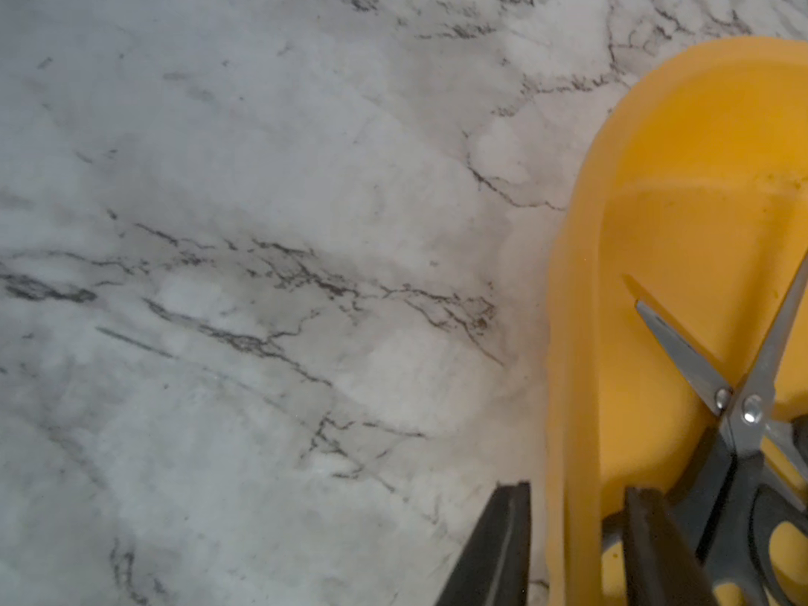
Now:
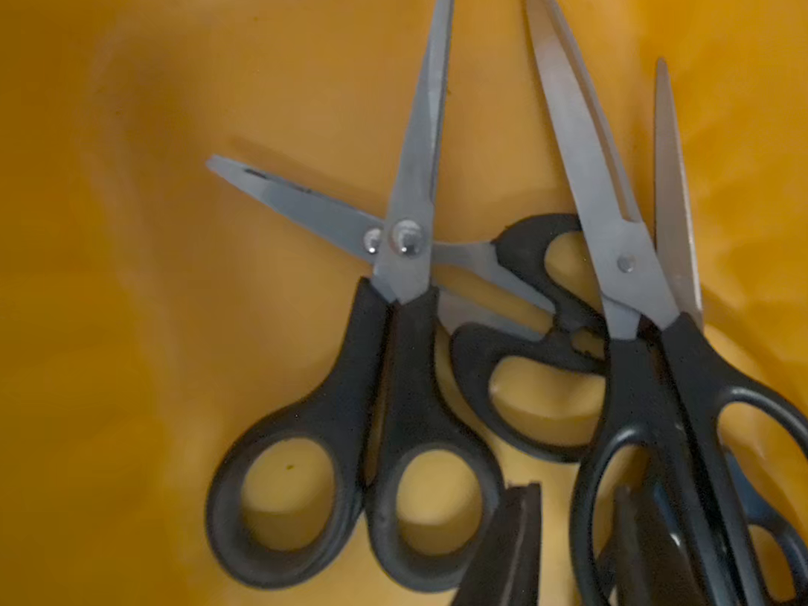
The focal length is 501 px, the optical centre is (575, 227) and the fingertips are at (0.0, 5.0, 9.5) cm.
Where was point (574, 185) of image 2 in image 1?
out of view
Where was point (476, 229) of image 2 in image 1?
[782, 409]
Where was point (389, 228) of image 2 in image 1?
[743, 396]
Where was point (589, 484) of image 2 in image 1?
out of view
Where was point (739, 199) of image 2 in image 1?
out of view
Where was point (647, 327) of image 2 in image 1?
out of view
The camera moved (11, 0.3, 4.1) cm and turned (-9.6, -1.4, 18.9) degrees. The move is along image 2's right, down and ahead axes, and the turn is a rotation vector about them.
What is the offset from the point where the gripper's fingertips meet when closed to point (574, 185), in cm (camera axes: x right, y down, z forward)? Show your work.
Same point in image 1: out of view, so can't triangulate
Depth ≈ 12.9 cm
Right of the camera = (x - centre x) × depth / focal length = (574 - 575) × 12.9 / 501 = 0.0 cm
Down from the camera = (y - centre y) × depth / focal length = (185 - 227) × 12.9 / 501 = -1.1 cm
Offset = (right, down, depth) - fingertips = (0.0, -1.1, 12.9) - (0.0, 5.0, 9.5) = (0.0, -6.1, 3.4) cm
Is that point where the fingertips would close? no
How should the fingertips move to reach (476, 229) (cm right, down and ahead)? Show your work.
Same point in image 1: (782, 409)
Lens distortion: small
With the camera's turn undone = (782, 409) rotated by (9.6, 1.4, -18.9) degrees = (822, 246)
Disparity in x = 822 - 476 = 346 px
Pixels from centre = 822 - 575 = 247 px
Depth = (focal length × move right - pixels from centre × move ahead) / disparity = (501 × 11 - 247 × 4.1) / 346 = (5511 - 1012.7) / 346 = 4498.3 / 346 = 13.0 cm
Right of the camera = (x - centre x) × depth / focal length = (476 - 575) × 13.0 / 501 = -2.6 cm
Down from the camera = (y - centre y) × depth / focal length = (229 - 227) × 13.0 / 501 = 0.1 cm
Offset = (right, down, depth) - fingertips = (-2.6, 0.1, 13.0) - (0.0, 5.0, 9.5) = (-2.6, -4.9, 3.5) cm
Is that point where the fingertips would close? no
